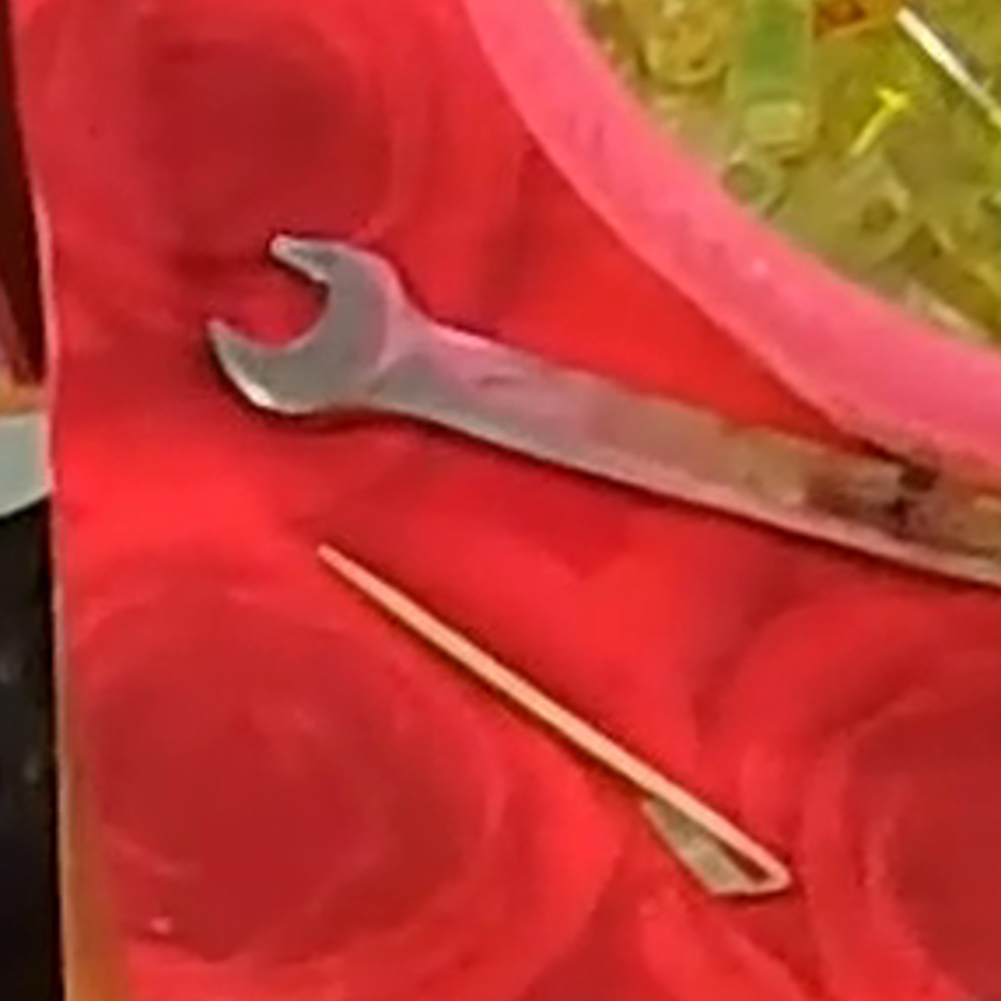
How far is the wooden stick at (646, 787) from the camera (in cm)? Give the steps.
Endpoints: (320, 545), (774, 899)
Real size ≈ 6.3 cm
Size in the image = √((774 − 320)² + (899 − 545)²) = 576 px
Focal length ≈ 2740 px
Distance from the camera = focal length × real size / size in the image = 2740 × 6.3 / 576 = 30.0 cm
